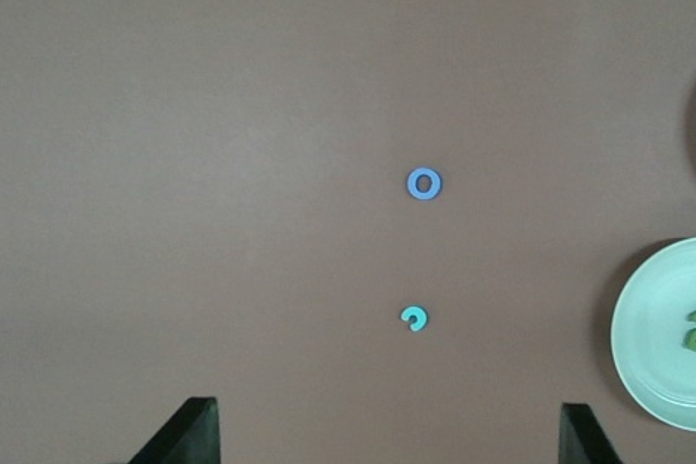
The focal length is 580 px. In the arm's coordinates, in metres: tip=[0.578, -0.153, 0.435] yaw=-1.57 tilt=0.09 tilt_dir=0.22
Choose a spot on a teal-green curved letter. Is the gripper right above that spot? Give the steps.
Teal-green curved letter: at (415, 319)
Going straight down, the gripper lands at: (426, 272)
Error right in the image ≈ -0.013 m
Error up in the image ≈ -0.048 m
Image right, in the arm's axes = (cos(yaw), sin(yaw)) = (cos(-1.57), sin(-1.57)) = (0.001, -1.000)
Image up, in the arm's axes = (-sin(yaw), cos(yaw)) = (1.000, 0.001)
Move = error right × image right + error up × image up = -0.013 × (0.001, -1.000) + (-0.048) × (1.000, 0.001) = (-0.048, 0.013) m
Target = tip + move = (0.578, -0.153) + (-0.048, 0.013) = (0.530, -0.140) m
Distance to move = √((-0.048)² + 0.013²) = 0.050 m
Lined up (within 0.02 m)? 0.050 ≥ 0.02, so no
